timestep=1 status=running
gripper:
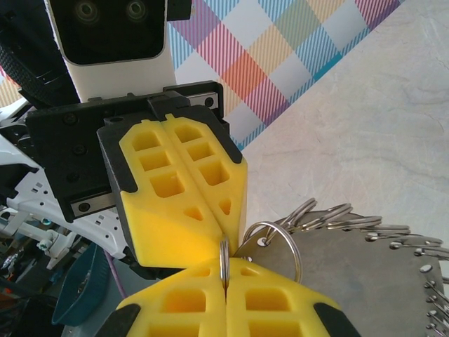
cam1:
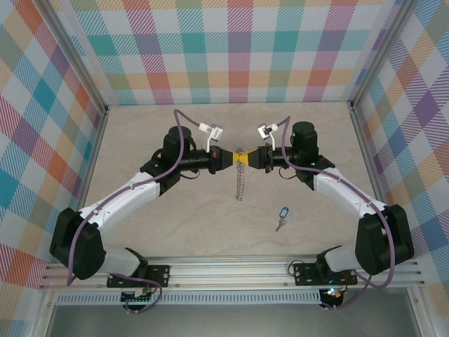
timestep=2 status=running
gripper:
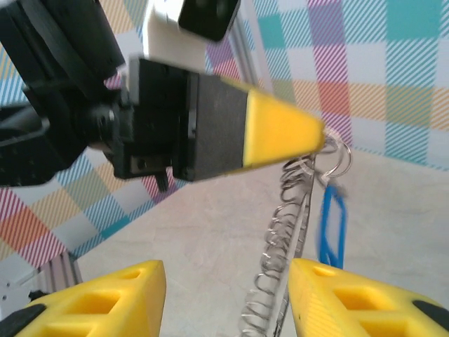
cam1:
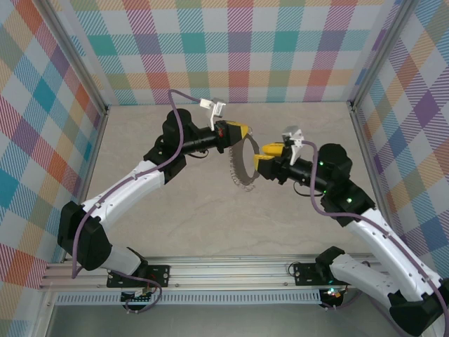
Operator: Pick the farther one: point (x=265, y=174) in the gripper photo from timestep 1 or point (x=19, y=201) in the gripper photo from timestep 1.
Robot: point (x=265, y=174) in the gripper photo from timestep 1
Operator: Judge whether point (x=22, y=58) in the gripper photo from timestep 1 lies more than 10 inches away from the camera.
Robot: no
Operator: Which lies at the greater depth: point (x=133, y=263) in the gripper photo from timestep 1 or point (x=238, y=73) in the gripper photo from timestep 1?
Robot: point (x=238, y=73) in the gripper photo from timestep 1
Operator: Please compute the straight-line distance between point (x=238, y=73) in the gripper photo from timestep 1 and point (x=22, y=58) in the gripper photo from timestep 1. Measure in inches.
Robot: about 22.6 inches
